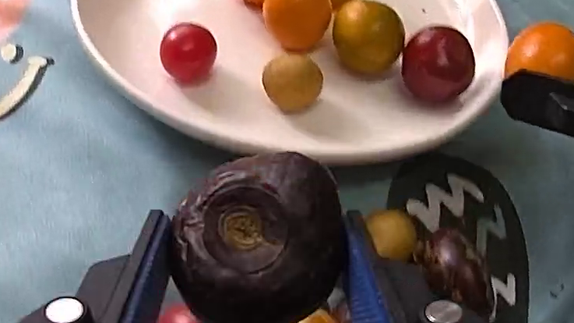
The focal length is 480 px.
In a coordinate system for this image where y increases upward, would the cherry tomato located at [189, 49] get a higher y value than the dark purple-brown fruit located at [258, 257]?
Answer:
Yes.
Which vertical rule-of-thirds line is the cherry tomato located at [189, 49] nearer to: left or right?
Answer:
Left.
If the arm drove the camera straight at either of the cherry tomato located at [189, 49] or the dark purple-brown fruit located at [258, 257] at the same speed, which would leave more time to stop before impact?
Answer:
The cherry tomato.
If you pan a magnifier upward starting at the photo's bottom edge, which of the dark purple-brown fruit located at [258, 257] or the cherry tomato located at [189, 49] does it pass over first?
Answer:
The dark purple-brown fruit.
